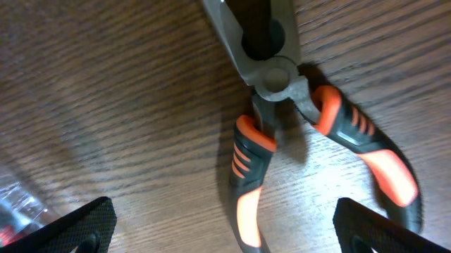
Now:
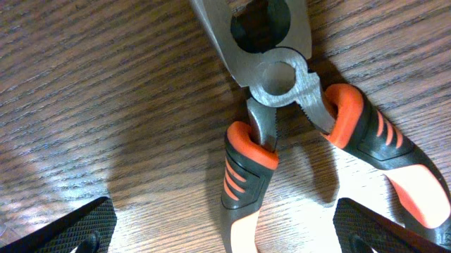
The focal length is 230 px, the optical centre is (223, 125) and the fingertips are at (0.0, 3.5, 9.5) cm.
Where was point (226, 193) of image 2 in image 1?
[233, 172]
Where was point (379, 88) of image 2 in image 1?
[357, 90]
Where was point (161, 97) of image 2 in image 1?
[184, 94]
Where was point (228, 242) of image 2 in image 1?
[234, 217]
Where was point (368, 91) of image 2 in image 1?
[348, 92]
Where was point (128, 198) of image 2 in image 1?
[150, 180]
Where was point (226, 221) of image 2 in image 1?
[233, 198]
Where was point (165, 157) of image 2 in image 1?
[184, 144]
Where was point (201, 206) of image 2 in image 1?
[212, 189]
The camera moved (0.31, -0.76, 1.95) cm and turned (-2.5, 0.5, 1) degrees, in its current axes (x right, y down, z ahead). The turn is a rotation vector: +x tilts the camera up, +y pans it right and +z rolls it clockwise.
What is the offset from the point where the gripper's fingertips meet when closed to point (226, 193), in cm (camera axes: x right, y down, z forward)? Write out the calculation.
In image 1: (233, 172)
Lens distortion: small
Corrected for the turn = (233, 172) rotated by (2.5, -0.5, -1) degrees = (232, 161)
Shift in y = 161 − 193 = -32 px
Pixels from centre = 161 − 125 = 36 px
Depth = (focal length × move down − pixels from centre × move ahead) ÷ shift = (230 × (-0.76) − 36 × 1.95) ÷ (-32) = (-174.8 − 70.2) ÷ (-32) = -245 ÷ (-32) = 7.7 cm
Right of the camera = (x − centre x) × depth ÷ focal length = (226 − 223) × 7.7 ÷ 230 = 0.1 cm
Down from the camera = (y − centre y) × depth ÷ focal length = (193 − 125) × 7.7 ÷ 230 = 2.3 cm
From the fingertips = (right, down, depth) − fingertips = (0.1, 2.3, 7.7) − (0.0, 3.5, 9.5) = (0.1, -1.2, -1.8) cm
Between the fingers? no
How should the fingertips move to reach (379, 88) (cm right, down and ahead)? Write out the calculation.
In image 1: (357, 90)
Lens distortion: small
Corrected for the turn = (357, 90) rotated by (2.5, -0.5, -1) degrees = (355, 78)
Shift in x = 355 − 379 = -24 px
Pixels from centre = 355 − 223 = 132 px
Depth = (focal length × move right − pixels from centre × move ahead) ÷ shift = (230 × 0.31 − 132 × 1.95) ÷ (-24) = (71.3 − 257.4) ÷ (-24) = -186.1 ÷ (-24) = 7.8 cm
Right of the camera = (x − centre x) × depth ÷ focal length = (379 − 223) × 7.8 ÷ 230 = 5.3 cm
Down from the camera = (y − centre y) × depth ÷ focal length = (88 − 125) × 7.8 ÷ 230 = -1.3 cm
From the fingertips = (right, down, depth) − fingertips = (5.3, -1.3, 7.8) − (0.0, 3.5, 9.5) = (5.3, -4.8, -1.7) cm
Between the fingers? no
